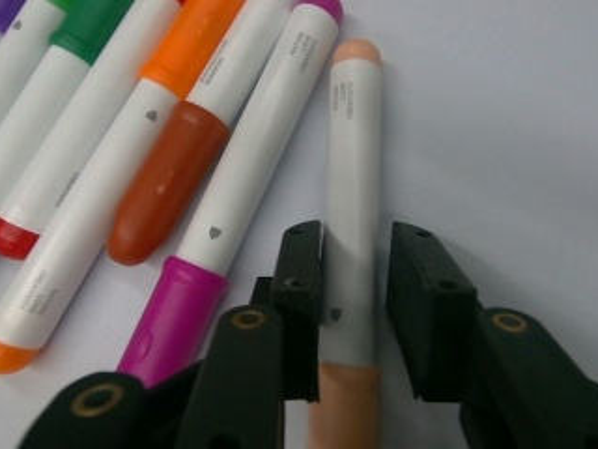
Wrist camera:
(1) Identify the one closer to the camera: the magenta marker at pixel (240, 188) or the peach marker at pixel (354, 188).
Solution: peach marker
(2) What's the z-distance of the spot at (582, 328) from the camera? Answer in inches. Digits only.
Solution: 4.1
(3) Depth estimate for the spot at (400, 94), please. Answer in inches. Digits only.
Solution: 4.9
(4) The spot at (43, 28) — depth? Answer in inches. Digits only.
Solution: 5.2
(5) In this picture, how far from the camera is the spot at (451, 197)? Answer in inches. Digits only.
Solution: 4.5
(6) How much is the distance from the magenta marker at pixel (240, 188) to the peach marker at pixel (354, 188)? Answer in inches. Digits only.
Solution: 1.4
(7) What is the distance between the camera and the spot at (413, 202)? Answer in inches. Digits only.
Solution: 4.6
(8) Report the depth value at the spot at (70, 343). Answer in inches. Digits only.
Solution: 4.8
